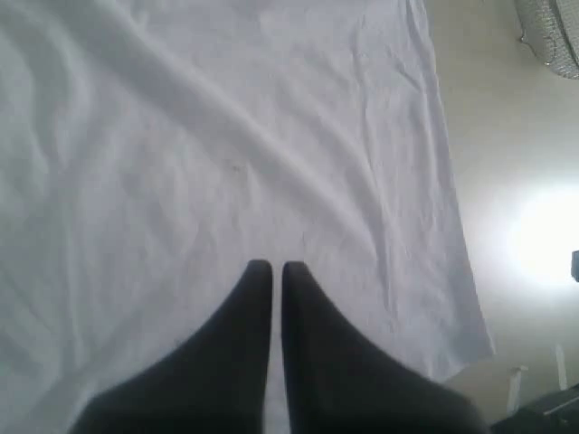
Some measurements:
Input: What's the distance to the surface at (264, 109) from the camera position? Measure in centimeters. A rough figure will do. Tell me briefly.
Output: Estimated at 32 centimetres.
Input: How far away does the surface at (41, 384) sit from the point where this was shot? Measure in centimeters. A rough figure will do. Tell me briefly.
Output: 22 centimetres.
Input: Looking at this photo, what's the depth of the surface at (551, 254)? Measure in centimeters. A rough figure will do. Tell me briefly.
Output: Depth: 56 centimetres.
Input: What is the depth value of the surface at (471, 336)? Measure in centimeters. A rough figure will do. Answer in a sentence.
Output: The surface at (471, 336) sits about 43 centimetres away.
